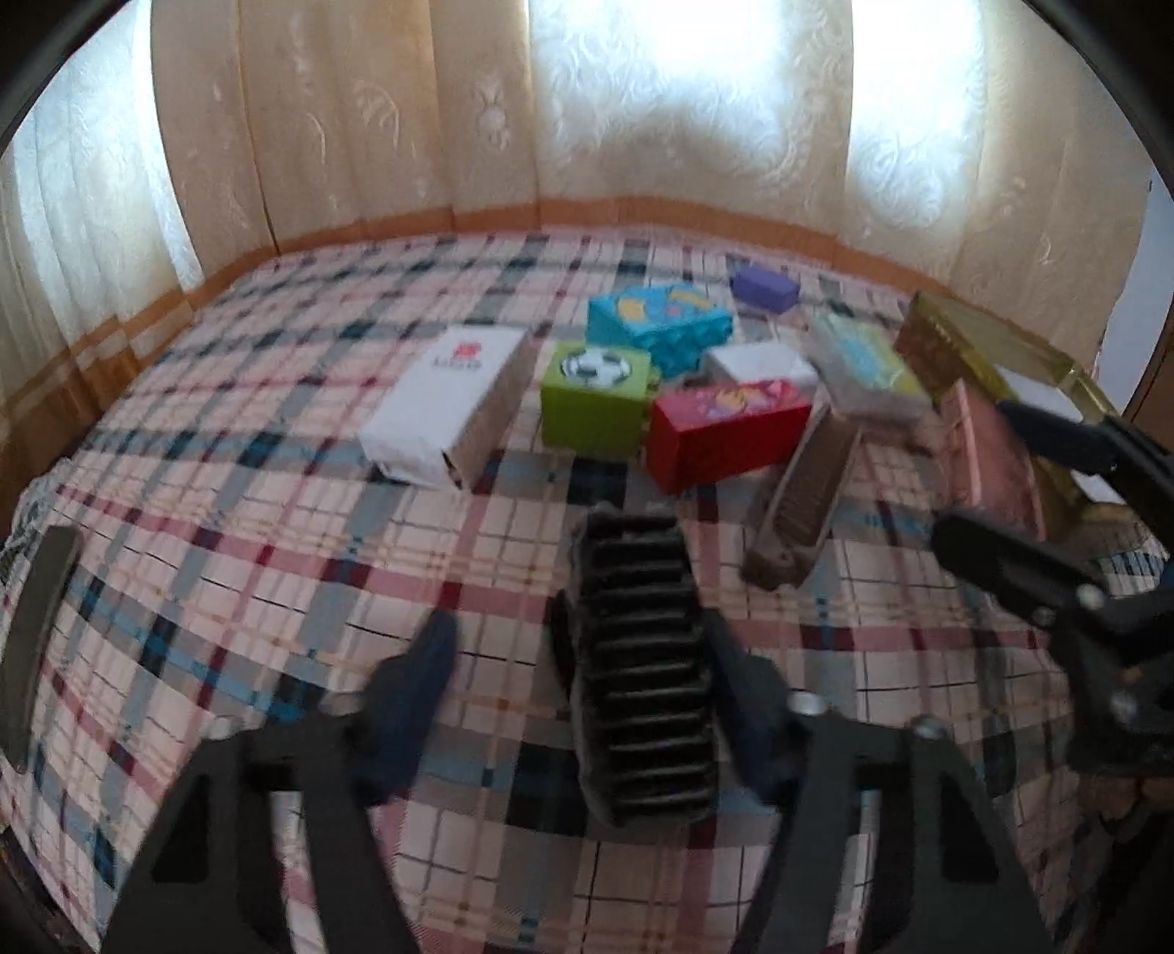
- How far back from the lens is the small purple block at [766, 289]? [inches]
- 10.1 inches.
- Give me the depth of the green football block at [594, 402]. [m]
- 0.157 metres.
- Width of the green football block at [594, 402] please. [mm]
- 40 millimetres.
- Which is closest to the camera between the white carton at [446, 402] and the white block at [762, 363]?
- The white carton.
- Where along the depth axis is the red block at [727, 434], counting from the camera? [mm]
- 149 millimetres.
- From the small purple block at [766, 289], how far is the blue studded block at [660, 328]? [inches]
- 5.3 inches.
